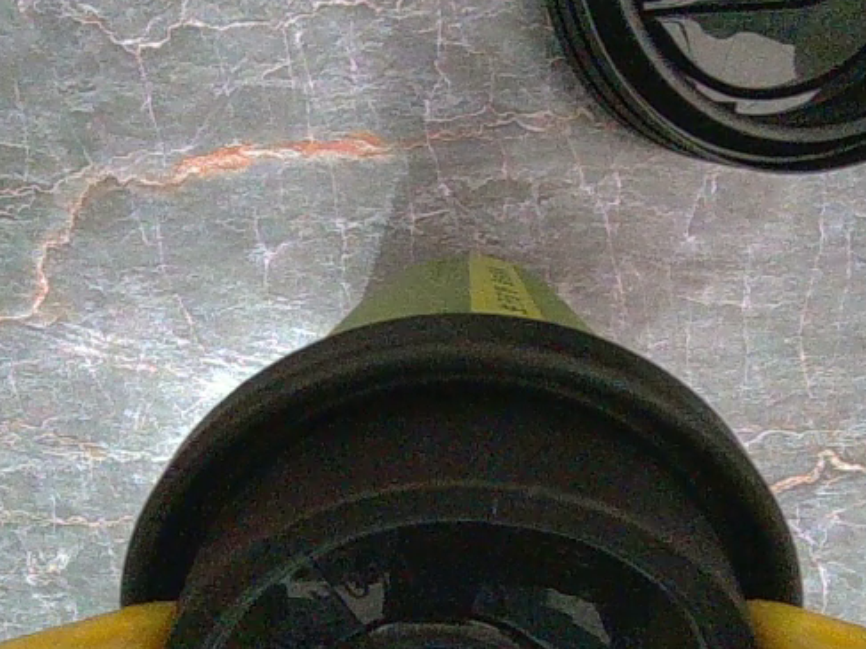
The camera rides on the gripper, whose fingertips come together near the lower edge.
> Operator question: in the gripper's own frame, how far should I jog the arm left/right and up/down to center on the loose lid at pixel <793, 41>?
Right by 2.6 inches, up by 2.8 inches.
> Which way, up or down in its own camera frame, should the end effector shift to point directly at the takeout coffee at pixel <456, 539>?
Up.
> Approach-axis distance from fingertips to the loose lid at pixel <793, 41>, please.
About 3.3 inches.
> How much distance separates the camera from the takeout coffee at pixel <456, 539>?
About 3.0 inches.
